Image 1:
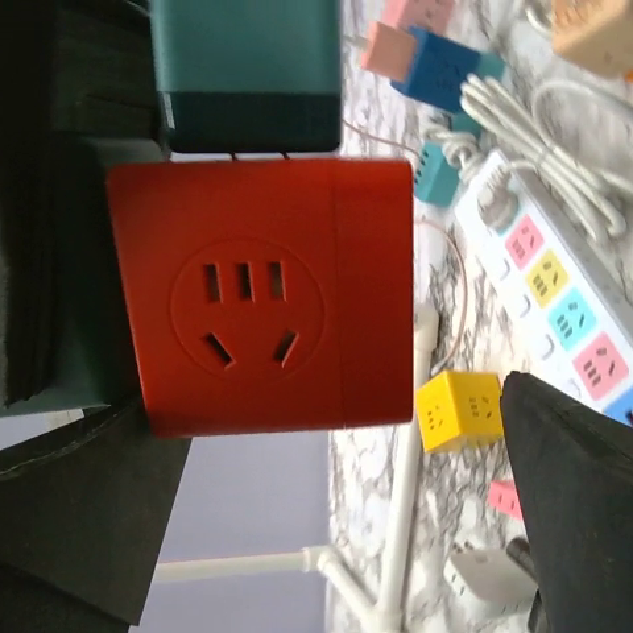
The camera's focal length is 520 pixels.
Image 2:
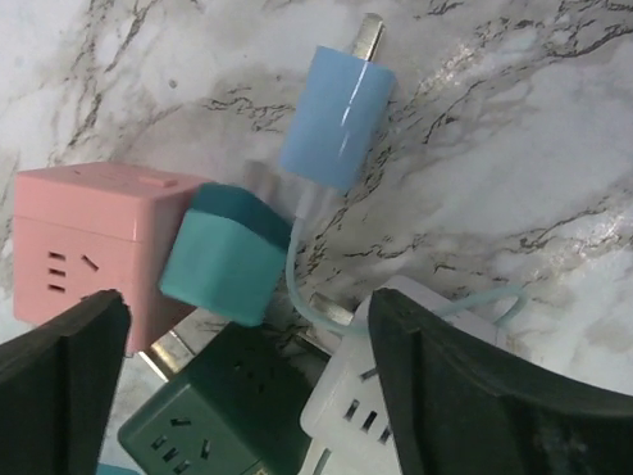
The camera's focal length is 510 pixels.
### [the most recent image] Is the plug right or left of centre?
Left

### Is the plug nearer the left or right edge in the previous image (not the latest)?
Right

